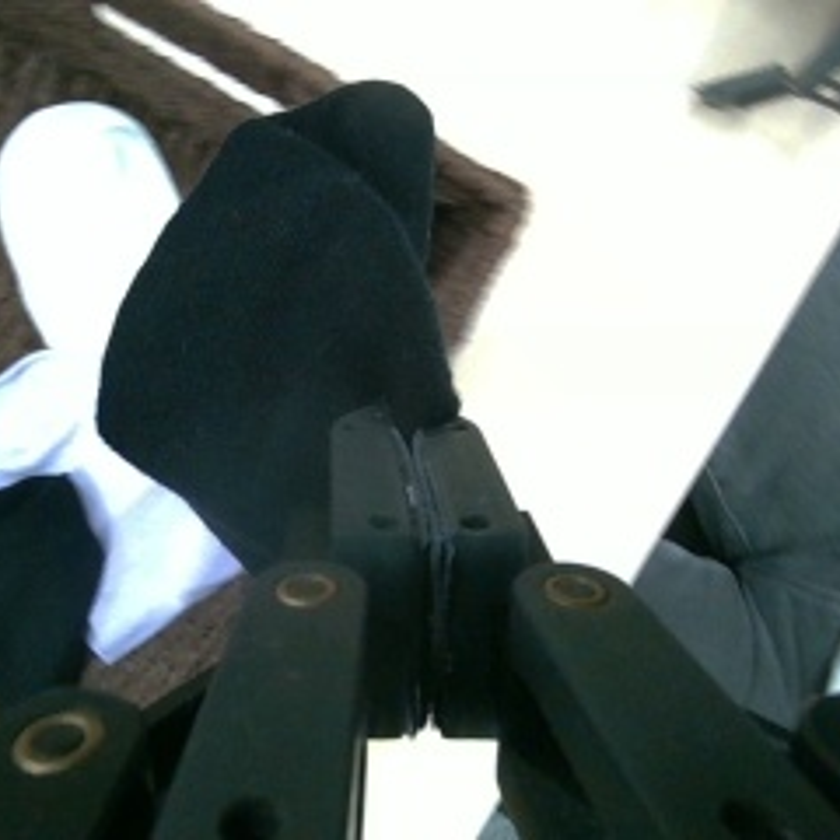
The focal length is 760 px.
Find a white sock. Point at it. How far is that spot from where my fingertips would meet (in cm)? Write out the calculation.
Where the fingertips would meet: at (390, 470), depth ≈ 11.4 cm
White sock: at (75, 264), depth ≈ 34.5 cm
Ahead = object depth − fingertip depth = 34.5 − 11.4 = 23.1 cm
Right of the fingertips ≈ -12.4 cm
Down from the fingertips ≈ -7.9 cm
Straight-line distance = √(ahead² + right² + down²) = √(23.1² + (-12.4)² + (-7.9)²) = 27.4 cm
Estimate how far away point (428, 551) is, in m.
0.085
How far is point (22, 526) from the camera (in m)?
0.320
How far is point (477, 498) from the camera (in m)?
0.088
